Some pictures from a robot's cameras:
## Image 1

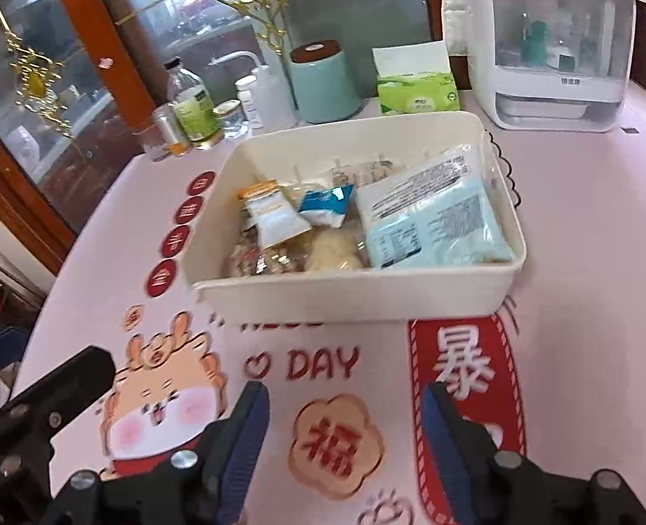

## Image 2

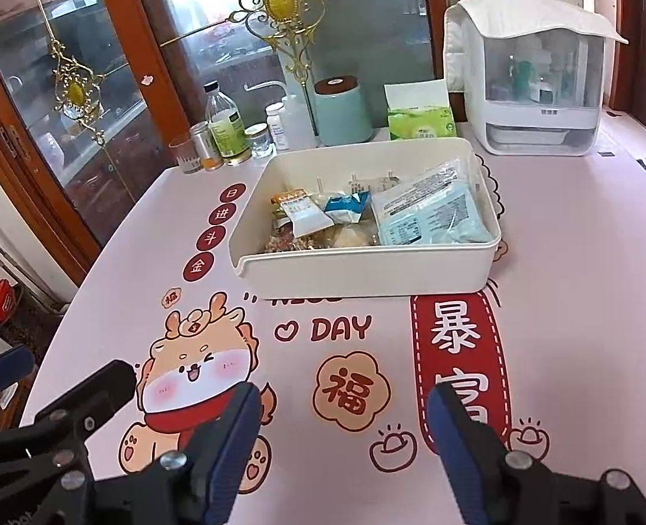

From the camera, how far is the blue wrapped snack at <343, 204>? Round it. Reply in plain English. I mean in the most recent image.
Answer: 46 cm, roughly.
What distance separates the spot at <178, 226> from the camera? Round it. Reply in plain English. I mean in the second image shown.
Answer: About 66 cm from the camera.
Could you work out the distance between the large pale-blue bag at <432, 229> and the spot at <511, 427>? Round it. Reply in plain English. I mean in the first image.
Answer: Close to 18 cm.
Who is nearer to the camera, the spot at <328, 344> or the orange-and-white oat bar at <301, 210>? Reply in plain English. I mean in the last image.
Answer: The spot at <328, 344> sits closer.
